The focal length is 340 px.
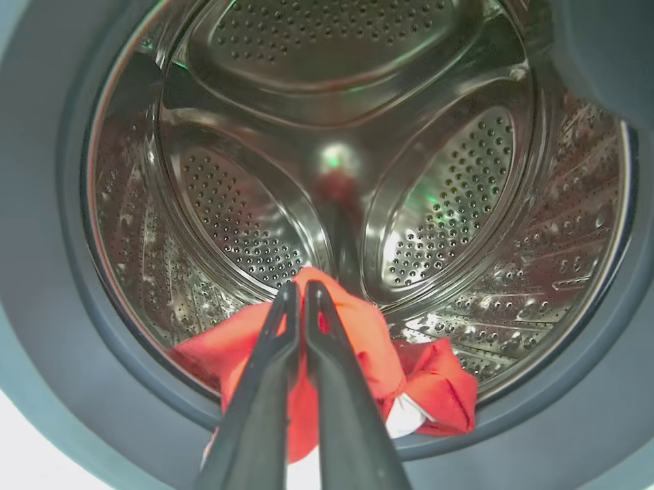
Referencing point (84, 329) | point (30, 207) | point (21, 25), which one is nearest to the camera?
point (21, 25)

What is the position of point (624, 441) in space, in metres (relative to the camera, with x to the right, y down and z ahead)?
(0.134, 0.088, 0.153)

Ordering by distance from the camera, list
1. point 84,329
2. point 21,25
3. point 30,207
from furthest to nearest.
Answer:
point 84,329 → point 30,207 → point 21,25

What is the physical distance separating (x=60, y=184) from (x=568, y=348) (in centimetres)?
28.4

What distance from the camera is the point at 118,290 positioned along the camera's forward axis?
21.5 cm

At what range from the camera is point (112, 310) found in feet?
0.67

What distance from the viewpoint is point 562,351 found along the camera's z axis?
20.3 centimetres

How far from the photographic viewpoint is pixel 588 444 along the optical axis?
0.17m

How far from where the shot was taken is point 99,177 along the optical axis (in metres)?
0.19

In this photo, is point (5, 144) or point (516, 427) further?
point (516, 427)

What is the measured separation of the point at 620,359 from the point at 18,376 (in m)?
0.28

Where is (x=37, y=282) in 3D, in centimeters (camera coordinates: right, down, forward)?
(-13.3, 1.7, 14.1)

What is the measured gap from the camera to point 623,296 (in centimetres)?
17.1

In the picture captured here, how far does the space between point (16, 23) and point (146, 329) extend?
0.666ft

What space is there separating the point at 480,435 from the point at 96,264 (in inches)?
10.36

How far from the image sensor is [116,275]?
21.6 cm

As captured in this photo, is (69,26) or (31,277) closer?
(69,26)

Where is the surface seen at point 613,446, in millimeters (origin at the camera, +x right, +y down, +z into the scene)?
(132, 93, 157)

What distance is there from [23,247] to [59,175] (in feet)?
0.12

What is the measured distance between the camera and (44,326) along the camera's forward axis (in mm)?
146

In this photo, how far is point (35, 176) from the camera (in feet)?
0.40

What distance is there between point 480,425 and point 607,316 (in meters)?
0.10
